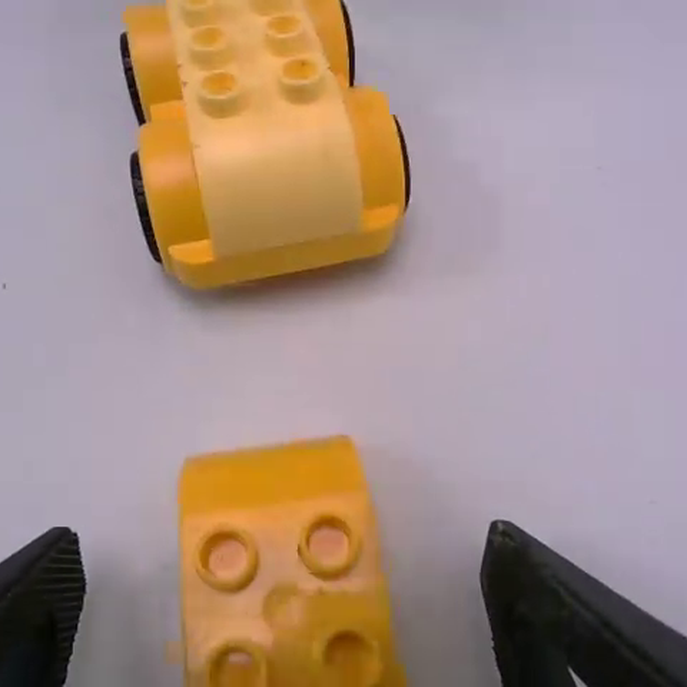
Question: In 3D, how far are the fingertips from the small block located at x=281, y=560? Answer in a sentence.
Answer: From the fingertips, the distance to the small block located at x=281, y=560 comes to 13 millimetres.

